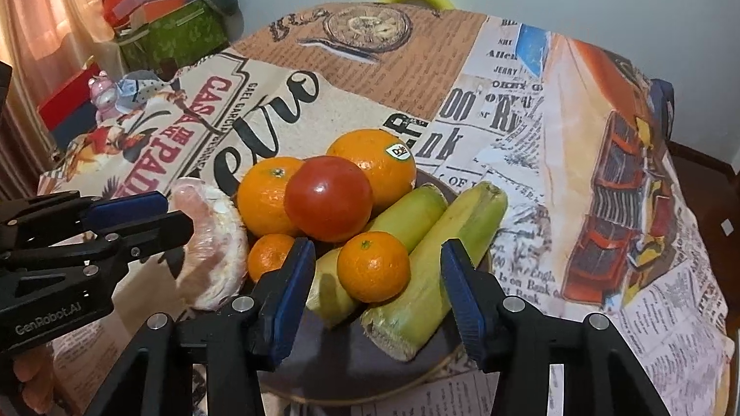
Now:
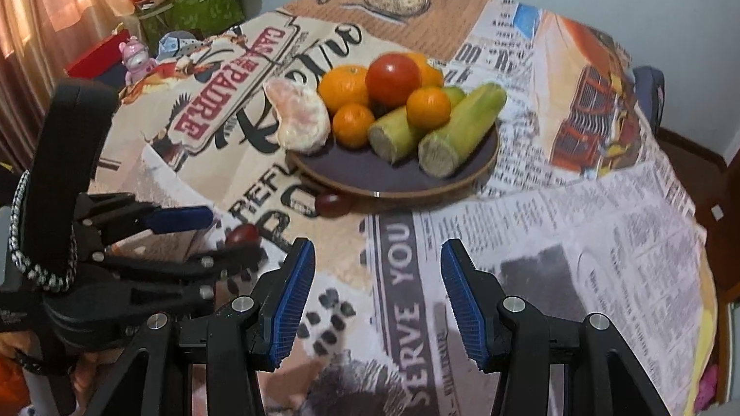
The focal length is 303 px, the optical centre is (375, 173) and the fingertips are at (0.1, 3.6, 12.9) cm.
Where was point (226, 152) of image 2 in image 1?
[146, 269]
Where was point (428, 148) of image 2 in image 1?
[372, 329]
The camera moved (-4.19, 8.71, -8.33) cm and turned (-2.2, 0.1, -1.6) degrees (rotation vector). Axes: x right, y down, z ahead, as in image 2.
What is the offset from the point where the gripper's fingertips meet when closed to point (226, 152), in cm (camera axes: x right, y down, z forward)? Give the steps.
Same point in image 1: (146, 269)
Lens distortion: too large to triangulate
Depth by eye ≈ 26.8 cm
Right of the camera ≈ -14.5 cm
Down from the camera ≈ -2.1 cm
From the fingertips = (right, down, depth) - fingertips = (-14.5, -2.1, 26.8) - (0.1, 3.6, 12.9) = (-14.6, -5.7, 13.9) cm
Between the fingers? no
